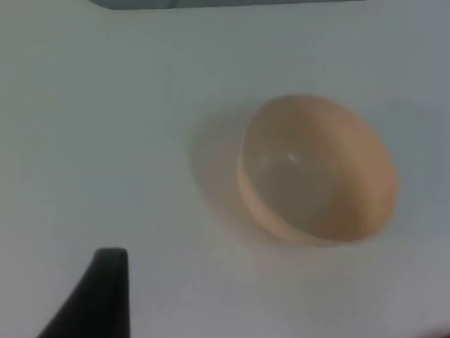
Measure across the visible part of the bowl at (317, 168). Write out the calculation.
True size: about 14.2 cm
Opposite edges: (237, 169), (394, 169)
Size in pixels = 394 - 237 = 157 px
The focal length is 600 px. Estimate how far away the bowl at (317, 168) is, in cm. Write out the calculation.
Distance from the camera = focal length * true size / size in pixels = 600 * 14.2 / 157 = 54.3 cm
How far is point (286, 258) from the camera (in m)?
0.558
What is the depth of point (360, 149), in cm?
57.4
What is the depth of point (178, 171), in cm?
57.9
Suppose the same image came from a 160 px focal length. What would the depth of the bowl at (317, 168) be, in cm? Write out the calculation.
Distance from the camera = focal length * true size / size in pixels = 160 * 14.2 / 157 = 14.5 cm
